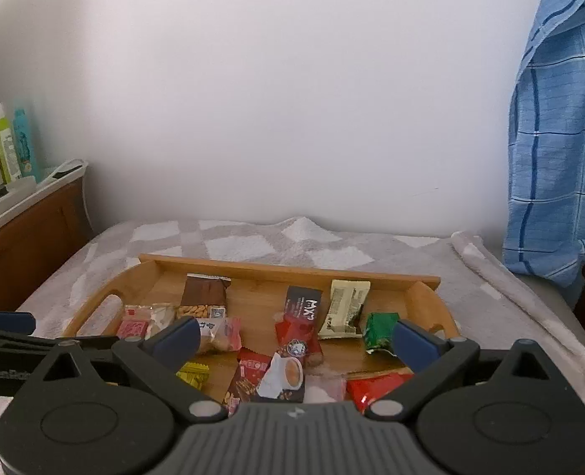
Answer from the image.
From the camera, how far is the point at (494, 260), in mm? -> 403 mm
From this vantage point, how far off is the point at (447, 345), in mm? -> 87 mm
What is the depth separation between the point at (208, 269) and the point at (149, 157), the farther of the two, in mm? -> 176 mm
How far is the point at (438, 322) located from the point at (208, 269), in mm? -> 263 mm
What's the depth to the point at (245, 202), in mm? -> 560 mm
